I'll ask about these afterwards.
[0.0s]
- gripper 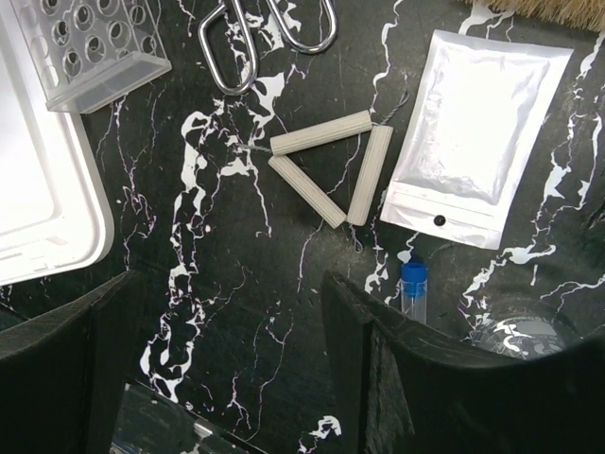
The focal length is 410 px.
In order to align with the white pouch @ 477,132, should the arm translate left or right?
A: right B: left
A
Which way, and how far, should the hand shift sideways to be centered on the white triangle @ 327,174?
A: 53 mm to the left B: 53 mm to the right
B
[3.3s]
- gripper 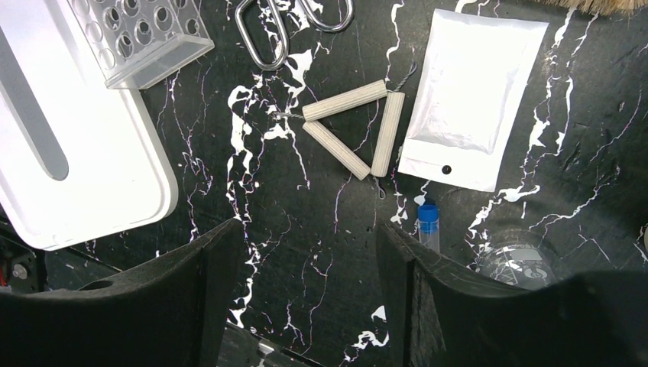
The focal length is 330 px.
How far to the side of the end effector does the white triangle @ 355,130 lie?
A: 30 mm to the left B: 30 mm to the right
B
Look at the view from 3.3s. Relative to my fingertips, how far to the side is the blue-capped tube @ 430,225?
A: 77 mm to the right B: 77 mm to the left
A
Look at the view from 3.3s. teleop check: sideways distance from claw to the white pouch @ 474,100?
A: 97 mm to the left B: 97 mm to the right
B
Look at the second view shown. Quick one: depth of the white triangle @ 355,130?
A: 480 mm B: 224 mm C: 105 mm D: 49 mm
B
